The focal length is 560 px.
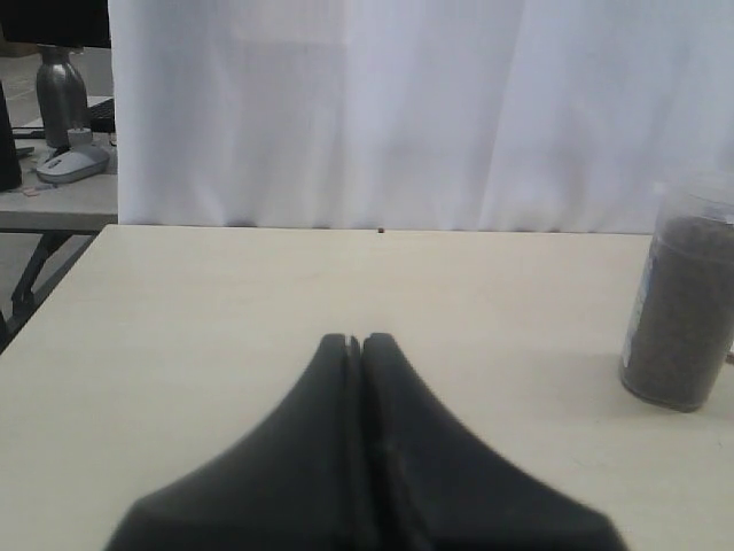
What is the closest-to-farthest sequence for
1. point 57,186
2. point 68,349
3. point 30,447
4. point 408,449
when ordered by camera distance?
point 408,449
point 30,447
point 68,349
point 57,186

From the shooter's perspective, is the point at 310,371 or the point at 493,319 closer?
the point at 310,371

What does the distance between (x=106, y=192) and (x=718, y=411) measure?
745 mm

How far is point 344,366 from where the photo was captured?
3.84 inches

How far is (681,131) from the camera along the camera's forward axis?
66.0 centimetres

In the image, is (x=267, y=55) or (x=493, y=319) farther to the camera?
(x=267, y=55)

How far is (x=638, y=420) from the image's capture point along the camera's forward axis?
1.361 ft

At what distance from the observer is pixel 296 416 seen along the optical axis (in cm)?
8.0

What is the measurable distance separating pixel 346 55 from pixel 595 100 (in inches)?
11.13

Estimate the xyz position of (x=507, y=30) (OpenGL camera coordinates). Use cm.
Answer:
(14.9, 23.0, -59.6)

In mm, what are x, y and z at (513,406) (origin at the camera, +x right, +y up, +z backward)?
(110, -116, -421)

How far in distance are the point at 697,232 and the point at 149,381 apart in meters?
0.396

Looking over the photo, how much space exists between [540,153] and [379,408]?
626 mm

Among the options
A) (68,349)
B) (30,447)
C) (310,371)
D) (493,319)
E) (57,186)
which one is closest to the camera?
(310,371)

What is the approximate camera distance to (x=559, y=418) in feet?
1.352

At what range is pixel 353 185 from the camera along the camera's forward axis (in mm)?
664

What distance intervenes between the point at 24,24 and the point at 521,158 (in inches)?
27.00

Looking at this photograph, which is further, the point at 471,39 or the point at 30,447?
the point at 471,39

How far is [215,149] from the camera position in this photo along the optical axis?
635mm

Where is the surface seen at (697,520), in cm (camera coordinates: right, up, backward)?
(19.9, -16.2, -34.0)

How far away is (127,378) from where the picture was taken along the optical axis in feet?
1.406

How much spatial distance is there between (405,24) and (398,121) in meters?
0.100

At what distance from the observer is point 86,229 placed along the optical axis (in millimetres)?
728
